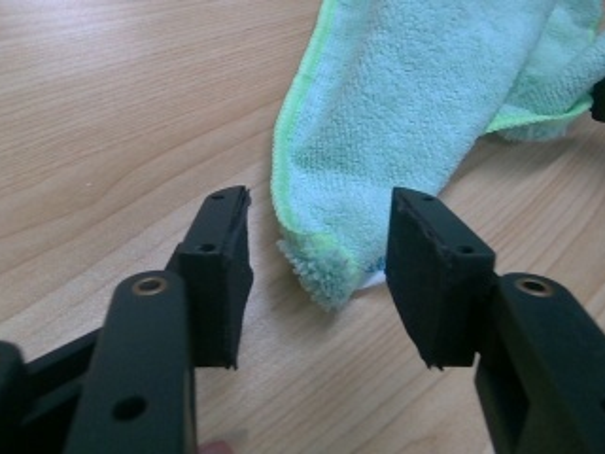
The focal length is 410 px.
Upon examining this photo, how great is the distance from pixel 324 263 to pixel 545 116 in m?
0.14

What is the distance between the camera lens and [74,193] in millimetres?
137

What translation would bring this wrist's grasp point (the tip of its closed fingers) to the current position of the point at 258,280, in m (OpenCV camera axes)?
(-0.017, 0.022, 0.027)

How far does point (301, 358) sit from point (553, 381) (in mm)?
82

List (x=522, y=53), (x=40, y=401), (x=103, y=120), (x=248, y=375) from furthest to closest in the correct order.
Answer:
(x=522, y=53)
(x=103, y=120)
(x=248, y=375)
(x=40, y=401)

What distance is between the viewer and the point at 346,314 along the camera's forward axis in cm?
13.6

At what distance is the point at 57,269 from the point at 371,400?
4.07 inches

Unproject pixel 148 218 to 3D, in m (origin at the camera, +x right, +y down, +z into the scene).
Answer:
(-0.052, -0.003, 0.138)

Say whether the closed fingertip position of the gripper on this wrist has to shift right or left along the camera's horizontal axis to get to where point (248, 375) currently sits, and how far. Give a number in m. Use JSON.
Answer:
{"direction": "left", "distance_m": 0.018}

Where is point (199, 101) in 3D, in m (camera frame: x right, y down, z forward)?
(-0.043, -0.052, 0.168)

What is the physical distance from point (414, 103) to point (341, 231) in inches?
2.66

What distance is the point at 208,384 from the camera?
117 mm

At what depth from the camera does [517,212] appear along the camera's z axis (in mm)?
173

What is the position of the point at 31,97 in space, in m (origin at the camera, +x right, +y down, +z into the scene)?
(-0.103, -0.049, 0.153)

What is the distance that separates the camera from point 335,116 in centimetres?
15.0

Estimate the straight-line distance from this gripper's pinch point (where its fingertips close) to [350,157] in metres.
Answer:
0.05

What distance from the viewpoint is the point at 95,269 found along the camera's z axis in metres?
0.13

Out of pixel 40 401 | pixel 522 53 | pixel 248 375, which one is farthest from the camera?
pixel 522 53

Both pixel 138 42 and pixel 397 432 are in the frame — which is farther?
pixel 138 42

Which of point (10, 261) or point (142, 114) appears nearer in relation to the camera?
point (10, 261)

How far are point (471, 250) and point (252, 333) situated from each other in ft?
0.24

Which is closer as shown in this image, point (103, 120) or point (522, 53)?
point (103, 120)

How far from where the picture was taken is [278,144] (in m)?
0.15

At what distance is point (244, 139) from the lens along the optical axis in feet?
0.54

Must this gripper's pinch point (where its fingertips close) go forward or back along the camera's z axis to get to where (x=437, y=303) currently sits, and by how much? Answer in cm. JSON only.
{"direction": "back", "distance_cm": 3.2}

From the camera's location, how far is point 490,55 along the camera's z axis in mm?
171
